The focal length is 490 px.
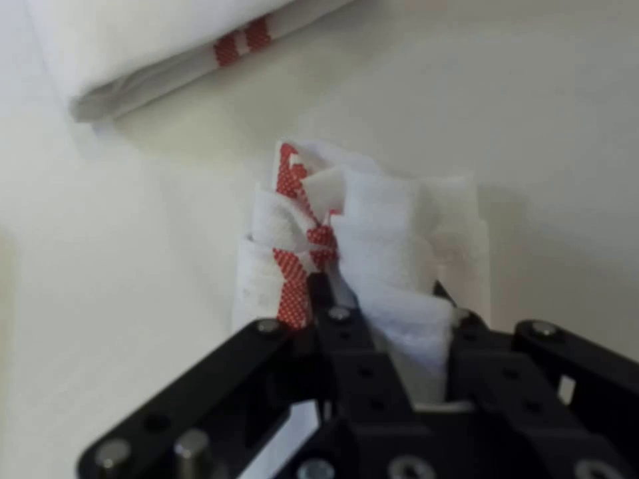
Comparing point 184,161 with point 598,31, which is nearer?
point 598,31

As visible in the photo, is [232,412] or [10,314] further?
[10,314]

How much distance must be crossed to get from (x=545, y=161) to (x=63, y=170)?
205 mm

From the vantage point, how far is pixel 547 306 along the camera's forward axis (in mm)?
184

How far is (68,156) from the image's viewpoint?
0.221 metres

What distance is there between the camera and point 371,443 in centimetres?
7.8

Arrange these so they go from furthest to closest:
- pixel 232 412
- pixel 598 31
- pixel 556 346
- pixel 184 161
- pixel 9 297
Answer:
pixel 9 297 > pixel 184 161 > pixel 598 31 > pixel 556 346 > pixel 232 412

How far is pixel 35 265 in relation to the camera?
22.9cm

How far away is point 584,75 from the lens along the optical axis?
177 millimetres

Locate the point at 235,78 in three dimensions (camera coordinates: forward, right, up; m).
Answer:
(0.202, -0.035, 0.068)

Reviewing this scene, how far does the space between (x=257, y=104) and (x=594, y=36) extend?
0.122 metres

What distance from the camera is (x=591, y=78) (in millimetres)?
177

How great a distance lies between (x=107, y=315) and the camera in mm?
223

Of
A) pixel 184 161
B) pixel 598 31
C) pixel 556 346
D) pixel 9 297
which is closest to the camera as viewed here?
pixel 556 346

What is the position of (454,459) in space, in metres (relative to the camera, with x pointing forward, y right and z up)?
(0.084, 0.022, -0.037)

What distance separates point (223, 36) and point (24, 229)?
0.136m

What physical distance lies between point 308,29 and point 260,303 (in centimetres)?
11.1

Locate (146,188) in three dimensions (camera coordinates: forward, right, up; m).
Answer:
(0.214, -0.078, 0.023)

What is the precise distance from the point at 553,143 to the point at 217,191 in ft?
0.424

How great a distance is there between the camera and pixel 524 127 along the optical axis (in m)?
0.182

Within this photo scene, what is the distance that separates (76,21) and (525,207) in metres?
0.188

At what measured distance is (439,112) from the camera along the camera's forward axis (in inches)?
7.38

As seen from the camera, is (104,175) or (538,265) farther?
(104,175)
